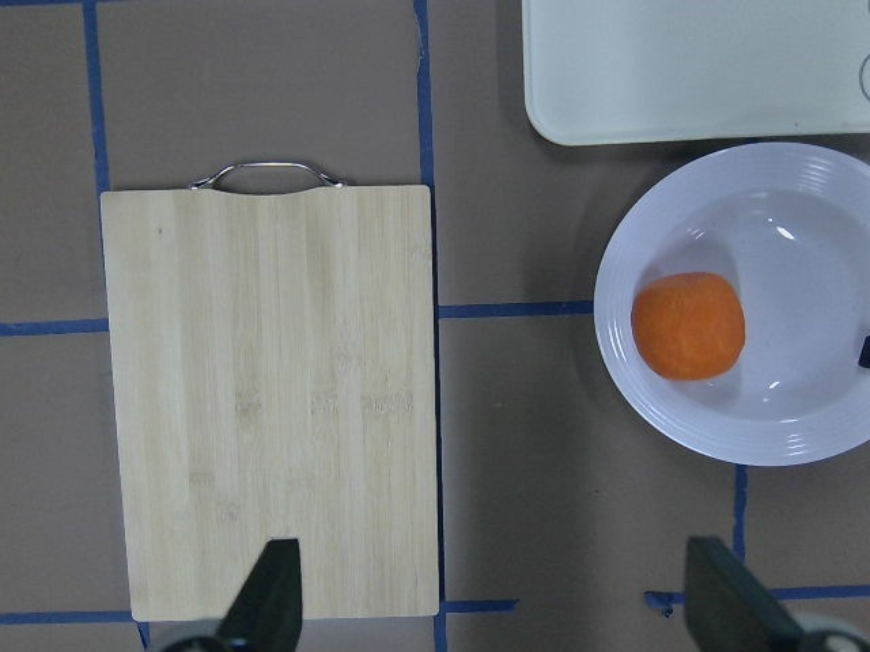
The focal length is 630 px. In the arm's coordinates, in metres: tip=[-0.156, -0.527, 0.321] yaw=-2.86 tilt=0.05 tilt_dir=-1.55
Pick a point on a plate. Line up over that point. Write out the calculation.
Plate: at (771, 216)
Where the gripper would land: (453, 374)
Offset right in the picture ≈ 0.232 m
Offset up in the picture ≈ 0.113 m
Picture right, in the arm's axes = (cos(yaw), sin(yaw)) = (cos(-2.86), sin(-2.86)) = (-0.961, -0.278)
Picture up, in the arm's axes = (-sin(yaw), cos(yaw)) = (0.278, -0.961)
Move = offset right * picture right + offset up * picture up = 0.232 * (-0.961, -0.278) + 0.113 * (0.278, -0.961) = (-0.192, -0.173) m
Goal = tip + move = (-0.156, -0.527) + (-0.192, -0.173) = (-0.348, -0.700) m
Distance to move = sqrt((-0.192)^2 + (-0.173)^2) = 0.258 m
Lined up already (within 0.02 m)? 0.258 >= 0.02, so no
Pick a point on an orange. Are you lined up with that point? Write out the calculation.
Orange: at (687, 315)
Where the gripper would land: (453, 374)
Offset right in the picture ≈ 0.165 m
Offset up in the picture ≈ 0.044 m
Picture right, in the arm's axes = (cos(yaw), sin(yaw)) = (cos(-2.86), sin(-2.86)) = (-0.961, -0.278)
Picture up, in the arm's axes = (-sin(yaw), cos(yaw)) = (0.278, -0.961)
Move = offset right * picture right + offset up * picture up = 0.165 * (-0.961, -0.278) + 0.044 * (0.278, -0.961) = (-0.146, -0.088) m
Goal = tip + move = (-0.156, -0.527) + (-0.146, -0.088) = (-0.302, -0.615) m
Distance to move = sqrt((-0.146)^2 + (-0.088)^2) = 0.170 m
Lined up (within 0.02 m)? 0.170 >= 0.02, so no
